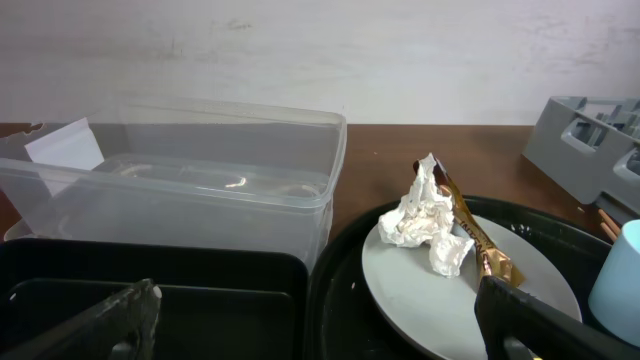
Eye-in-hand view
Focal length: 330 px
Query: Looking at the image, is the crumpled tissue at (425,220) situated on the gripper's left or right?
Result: Right
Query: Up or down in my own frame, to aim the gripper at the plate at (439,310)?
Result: Down
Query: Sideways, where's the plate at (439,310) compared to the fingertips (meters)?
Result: 0.105 meters right
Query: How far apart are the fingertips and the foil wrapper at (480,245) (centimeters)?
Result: About 26.3 centimeters
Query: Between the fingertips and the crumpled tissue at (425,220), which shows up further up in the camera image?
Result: The crumpled tissue at (425,220)
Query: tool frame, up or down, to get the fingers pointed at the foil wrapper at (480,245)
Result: Down
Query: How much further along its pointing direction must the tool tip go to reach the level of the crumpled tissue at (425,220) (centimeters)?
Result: About 20.3 centimeters
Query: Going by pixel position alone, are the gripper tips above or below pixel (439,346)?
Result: Above
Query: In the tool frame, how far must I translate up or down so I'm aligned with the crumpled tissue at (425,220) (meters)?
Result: 0.106 meters down
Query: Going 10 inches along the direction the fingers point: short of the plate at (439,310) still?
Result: No
